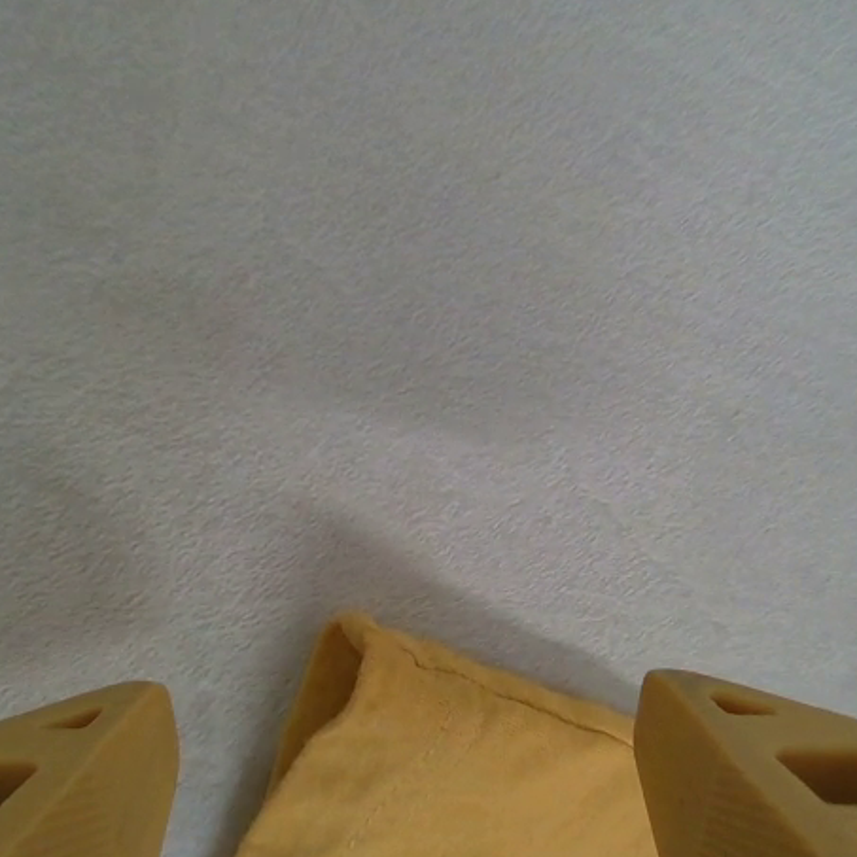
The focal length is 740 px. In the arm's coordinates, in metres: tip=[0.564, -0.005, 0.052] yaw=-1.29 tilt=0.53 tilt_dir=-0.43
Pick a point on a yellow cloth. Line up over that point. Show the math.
Yellow cloth: at (436, 774)
Spot straight below the gripper: (354, 657)
Offset right in the image: about 0.015 m
Offset up in the image: about -0.023 m
Image right, in the arm's axes = (cos(yaw), sin(yaw)) = (cos(-1.29), sin(-1.29)) = (0.277, -0.961)
Image up, in the arm's axes = (-sin(yaw), cos(yaw)) = (0.961, 0.277)
Move = offset right * image right + offset up * image up = 0.015 * (0.277, -0.961) + (-0.023) * (0.961, 0.277) = (-0.018, -0.021) m
Goal = tip + move = (0.564, -0.005) + (-0.018, -0.021) = (0.546, -0.026) m
Length of the move = sqrt((-0.018)^2 + (-0.021)^2) = 0.028 m
Already lined up (within 0.02 m)? 0.028 >= 0.02, so no
